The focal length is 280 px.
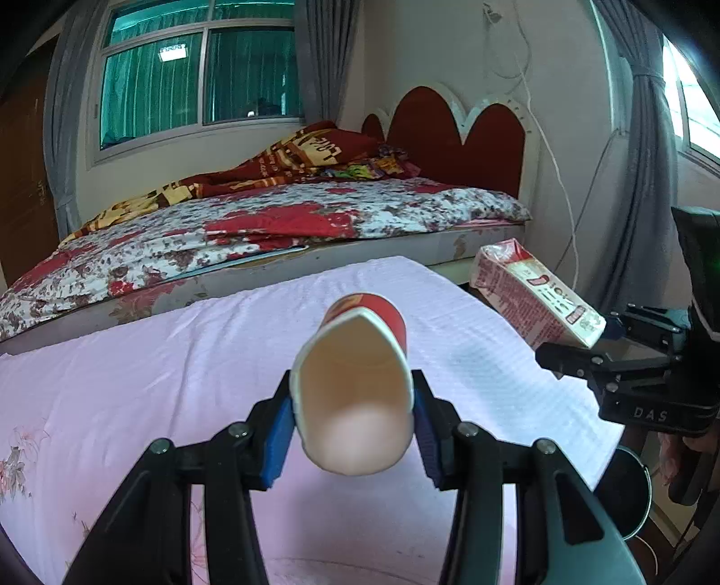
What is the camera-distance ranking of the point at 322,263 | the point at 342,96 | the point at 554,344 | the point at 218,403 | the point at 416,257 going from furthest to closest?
the point at 342,96, the point at 416,257, the point at 322,263, the point at 218,403, the point at 554,344

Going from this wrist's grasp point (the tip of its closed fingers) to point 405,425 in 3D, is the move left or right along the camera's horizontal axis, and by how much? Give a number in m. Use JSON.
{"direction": "right", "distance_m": 0.021}

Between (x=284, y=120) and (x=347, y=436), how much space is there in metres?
2.10

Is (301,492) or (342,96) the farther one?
(342,96)

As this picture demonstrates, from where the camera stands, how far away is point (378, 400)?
0.327ft

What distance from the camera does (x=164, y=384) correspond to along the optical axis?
0.27 metres

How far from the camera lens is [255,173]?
4.203 feet

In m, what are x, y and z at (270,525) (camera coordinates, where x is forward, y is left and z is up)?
(0.157, 0.063, -0.169)

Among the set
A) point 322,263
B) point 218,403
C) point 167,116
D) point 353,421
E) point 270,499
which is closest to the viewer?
point 353,421

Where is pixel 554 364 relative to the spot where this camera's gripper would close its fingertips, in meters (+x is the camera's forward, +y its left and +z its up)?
(0.005, -0.127, -0.001)

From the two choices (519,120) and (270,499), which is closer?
(270,499)

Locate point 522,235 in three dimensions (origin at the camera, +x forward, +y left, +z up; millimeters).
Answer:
(932, -685, 289)

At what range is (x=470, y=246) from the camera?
0.80 meters

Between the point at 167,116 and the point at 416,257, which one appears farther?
the point at 167,116

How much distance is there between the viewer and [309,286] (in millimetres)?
479

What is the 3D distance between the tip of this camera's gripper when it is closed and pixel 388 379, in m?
0.04

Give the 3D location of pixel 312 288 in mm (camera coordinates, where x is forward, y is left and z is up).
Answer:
(475, 67, 33)

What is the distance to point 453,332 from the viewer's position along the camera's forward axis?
0.36 m

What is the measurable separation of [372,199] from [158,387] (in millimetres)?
760

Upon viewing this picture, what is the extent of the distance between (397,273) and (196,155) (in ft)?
5.52

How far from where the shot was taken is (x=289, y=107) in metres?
1.65

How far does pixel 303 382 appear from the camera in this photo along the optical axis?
97mm

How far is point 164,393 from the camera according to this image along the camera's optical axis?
0.856ft

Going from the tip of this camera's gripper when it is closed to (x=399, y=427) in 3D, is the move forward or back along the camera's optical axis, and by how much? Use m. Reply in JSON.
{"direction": "back", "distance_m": 0.032}

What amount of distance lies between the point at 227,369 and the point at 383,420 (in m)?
0.27

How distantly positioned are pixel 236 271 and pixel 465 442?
0.51 metres

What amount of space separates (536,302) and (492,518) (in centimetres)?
15.1
